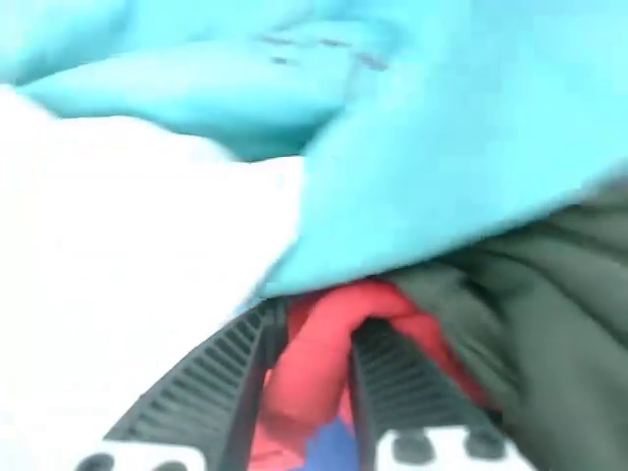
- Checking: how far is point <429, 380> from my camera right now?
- 0.093 meters
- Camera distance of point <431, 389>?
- 0.090 meters
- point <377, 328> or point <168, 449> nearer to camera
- Point <168, 449>
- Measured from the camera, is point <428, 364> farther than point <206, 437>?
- Yes
